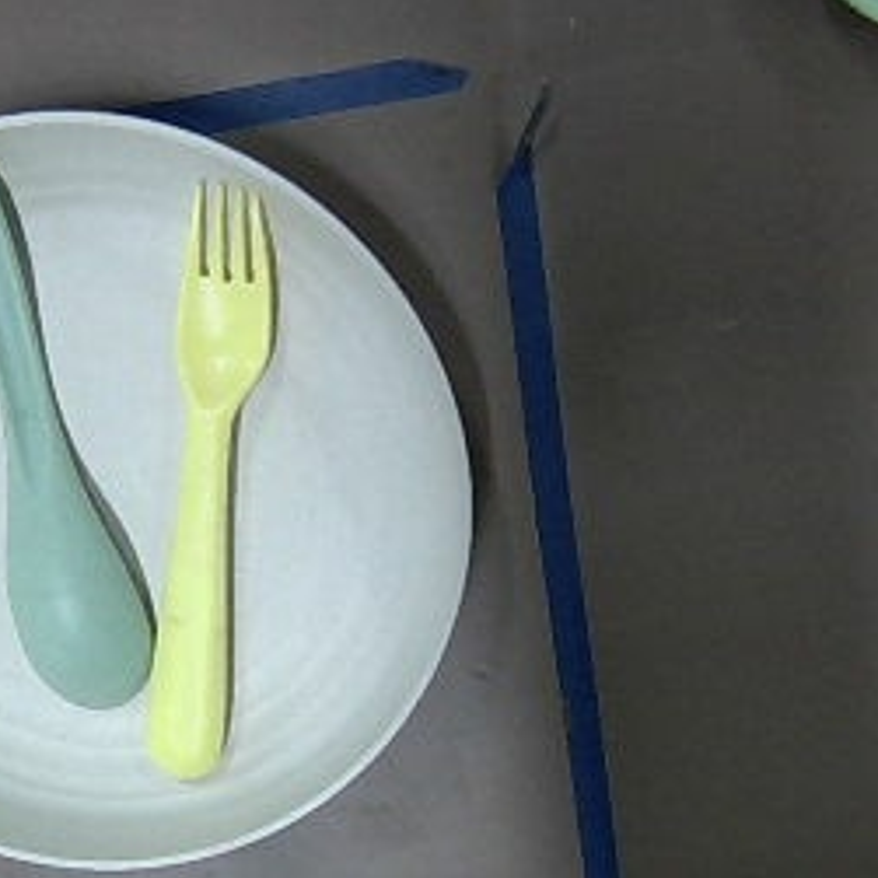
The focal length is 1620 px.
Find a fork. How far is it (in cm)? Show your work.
Position in the image: (225, 313)
Edge pixels: (180, 778), (239, 190)
Size in pixels = √((239 - 180)² + (778 - 190)²) = 591 px
True size ≈ 16.0 cm
Depth = focal length × true size / size in pixels = 1620 × 16.0 / 591 = 43.9 cm
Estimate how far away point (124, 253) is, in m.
0.426
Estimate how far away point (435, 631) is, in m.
0.441
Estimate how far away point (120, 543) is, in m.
0.453
